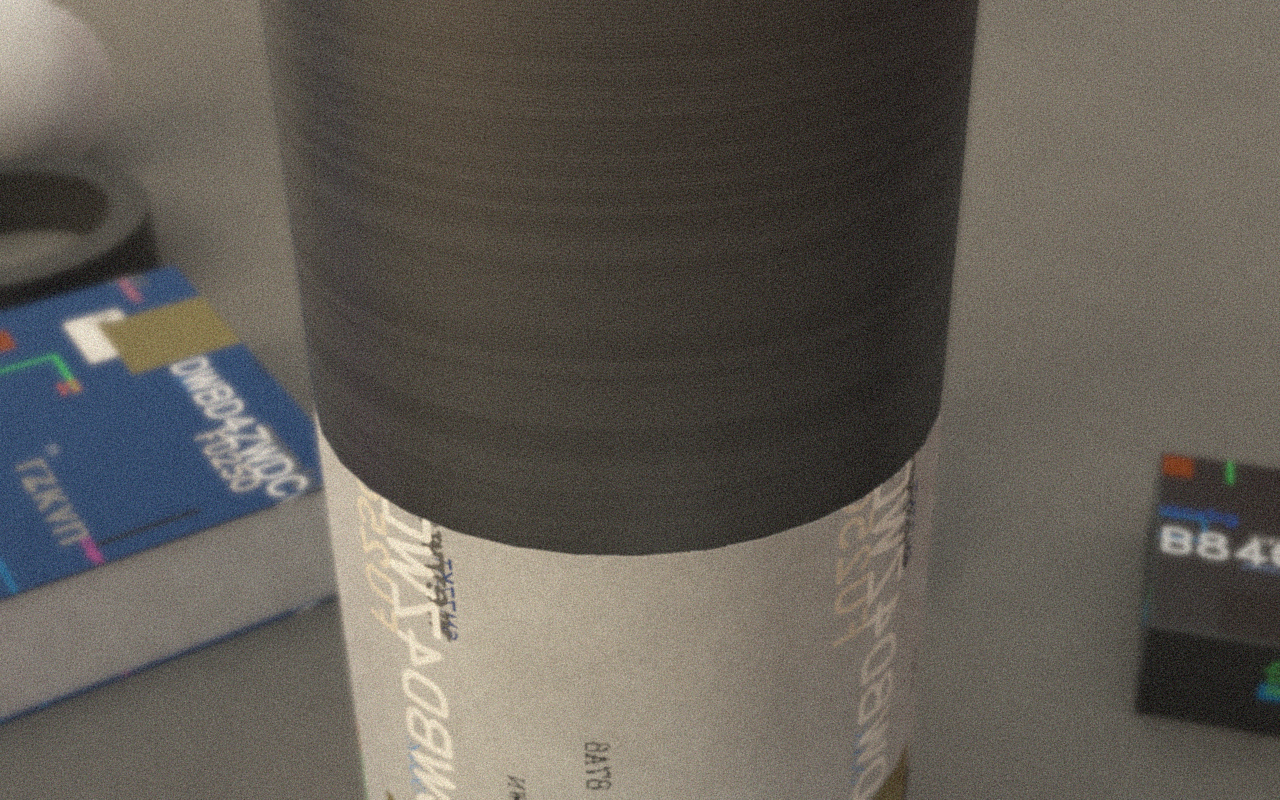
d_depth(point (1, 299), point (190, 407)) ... 86 millimetres
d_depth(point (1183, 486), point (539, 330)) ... 245 millimetres
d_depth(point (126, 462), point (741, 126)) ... 260 millimetres
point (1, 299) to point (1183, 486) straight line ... 361 millimetres
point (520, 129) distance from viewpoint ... 179 millimetres
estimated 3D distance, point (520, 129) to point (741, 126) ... 23 millimetres
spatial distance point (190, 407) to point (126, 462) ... 28 millimetres
